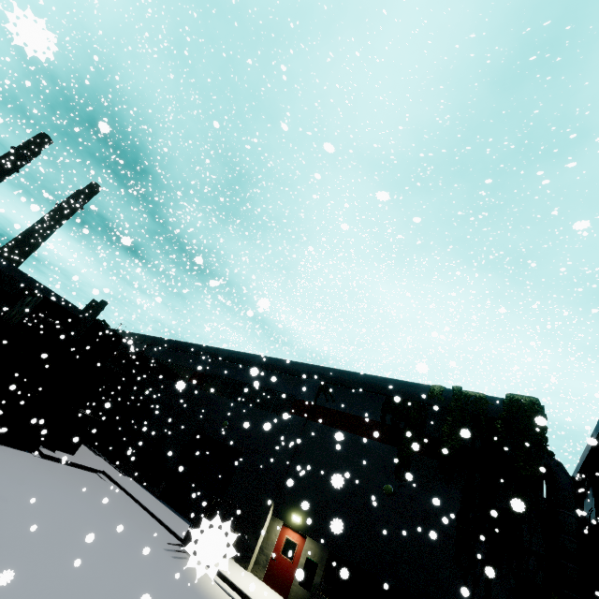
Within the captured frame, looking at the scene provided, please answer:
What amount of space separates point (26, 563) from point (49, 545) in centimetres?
152

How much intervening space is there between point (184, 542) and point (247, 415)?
24.5ft

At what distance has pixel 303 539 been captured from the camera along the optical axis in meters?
14.2

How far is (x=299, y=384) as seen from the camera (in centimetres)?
1992

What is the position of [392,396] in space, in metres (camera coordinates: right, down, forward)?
(5.08, 5.28, 16.33)

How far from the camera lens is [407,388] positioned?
1614cm

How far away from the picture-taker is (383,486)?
46.0 ft

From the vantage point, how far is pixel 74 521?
11555mm

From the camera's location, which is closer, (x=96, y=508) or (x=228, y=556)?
(x=228, y=556)

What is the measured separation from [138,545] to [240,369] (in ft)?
40.2

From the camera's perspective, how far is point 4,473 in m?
12.9

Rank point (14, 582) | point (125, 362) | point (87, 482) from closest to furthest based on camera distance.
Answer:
point (14, 582)
point (87, 482)
point (125, 362)

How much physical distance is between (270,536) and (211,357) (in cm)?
1412

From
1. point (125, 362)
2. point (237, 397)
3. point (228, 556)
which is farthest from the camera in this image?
point (125, 362)

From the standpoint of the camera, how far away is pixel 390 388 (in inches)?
653

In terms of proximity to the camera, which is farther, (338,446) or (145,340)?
(145,340)

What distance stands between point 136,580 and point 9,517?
15.2 ft

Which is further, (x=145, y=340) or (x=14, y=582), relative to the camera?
(x=145, y=340)

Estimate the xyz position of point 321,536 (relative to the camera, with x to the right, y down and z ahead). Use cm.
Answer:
(102, 1102, 1391)

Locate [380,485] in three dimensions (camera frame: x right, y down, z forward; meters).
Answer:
(3.81, 8.75, 14.11)

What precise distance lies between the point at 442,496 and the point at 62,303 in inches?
1499

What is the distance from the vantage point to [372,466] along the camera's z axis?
48.5ft

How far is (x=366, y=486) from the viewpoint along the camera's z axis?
1435 cm
